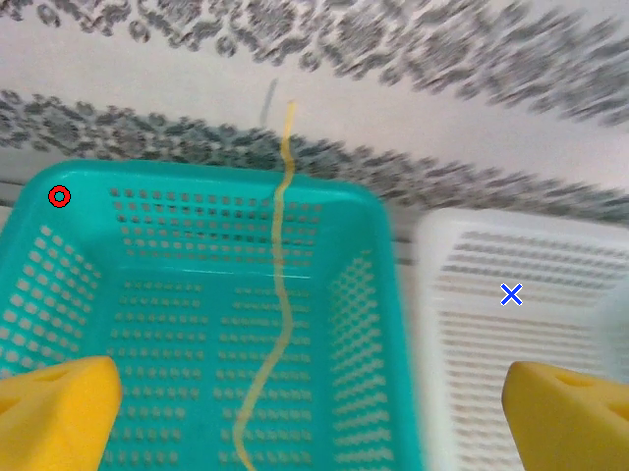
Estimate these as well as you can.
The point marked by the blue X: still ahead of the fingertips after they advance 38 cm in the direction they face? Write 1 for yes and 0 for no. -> 0
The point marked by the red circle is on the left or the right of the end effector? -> left
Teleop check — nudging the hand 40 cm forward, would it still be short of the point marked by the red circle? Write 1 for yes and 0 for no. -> 0
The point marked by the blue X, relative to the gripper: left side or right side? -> right
